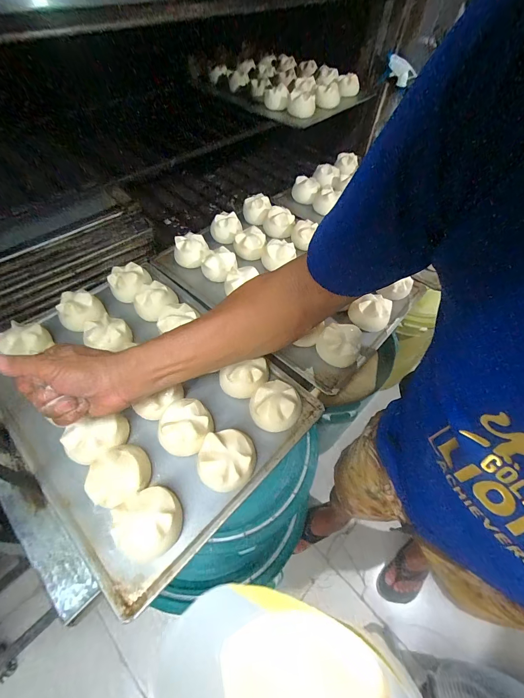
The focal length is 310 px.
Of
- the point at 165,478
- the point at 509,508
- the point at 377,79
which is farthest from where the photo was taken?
the point at 377,79

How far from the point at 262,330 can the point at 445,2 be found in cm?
104.1

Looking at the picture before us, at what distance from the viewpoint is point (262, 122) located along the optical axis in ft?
2.175

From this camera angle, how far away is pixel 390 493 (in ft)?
1.610

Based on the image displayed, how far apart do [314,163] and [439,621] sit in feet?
4.653

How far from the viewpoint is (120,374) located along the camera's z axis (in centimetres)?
32.0

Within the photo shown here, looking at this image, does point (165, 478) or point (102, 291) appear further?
point (102, 291)

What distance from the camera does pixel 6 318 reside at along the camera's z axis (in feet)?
1.739

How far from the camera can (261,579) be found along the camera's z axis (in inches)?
22.56

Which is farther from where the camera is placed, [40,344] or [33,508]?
[40,344]

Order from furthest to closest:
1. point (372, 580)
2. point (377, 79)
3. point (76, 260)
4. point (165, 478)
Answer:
1. point (372, 580)
2. point (377, 79)
3. point (76, 260)
4. point (165, 478)

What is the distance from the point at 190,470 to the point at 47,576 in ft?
0.592

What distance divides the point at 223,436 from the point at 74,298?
0.348 m

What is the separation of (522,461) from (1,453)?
568 mm

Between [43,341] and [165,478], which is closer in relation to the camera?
[165,478]

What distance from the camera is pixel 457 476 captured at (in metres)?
0.261

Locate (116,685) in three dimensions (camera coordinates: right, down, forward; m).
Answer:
(-0.496, 1.153, 1.061)

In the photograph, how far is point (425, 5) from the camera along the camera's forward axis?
0.736 meters

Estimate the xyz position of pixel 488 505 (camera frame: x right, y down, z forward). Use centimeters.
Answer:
(17.8, 12.3, 24.4)

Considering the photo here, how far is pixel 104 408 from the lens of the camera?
33.4 centimetres

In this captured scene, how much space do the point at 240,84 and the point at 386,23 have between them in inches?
14.31

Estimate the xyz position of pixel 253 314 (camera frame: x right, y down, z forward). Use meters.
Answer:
(-0.009, -0.037, 0.333)

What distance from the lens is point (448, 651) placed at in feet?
2.886
